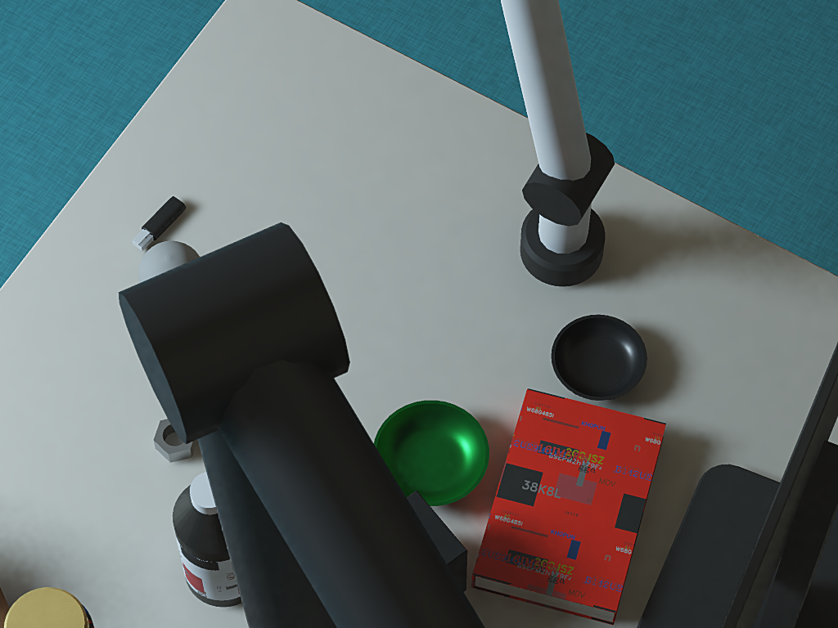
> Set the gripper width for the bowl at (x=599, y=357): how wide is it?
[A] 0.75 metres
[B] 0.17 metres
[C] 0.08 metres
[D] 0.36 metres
C
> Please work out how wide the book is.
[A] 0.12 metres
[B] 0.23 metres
A
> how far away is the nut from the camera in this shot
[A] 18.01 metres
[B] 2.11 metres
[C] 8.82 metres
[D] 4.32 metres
B
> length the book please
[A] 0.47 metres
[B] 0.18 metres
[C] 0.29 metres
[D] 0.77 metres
B
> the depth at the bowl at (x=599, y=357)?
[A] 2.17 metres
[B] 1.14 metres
A
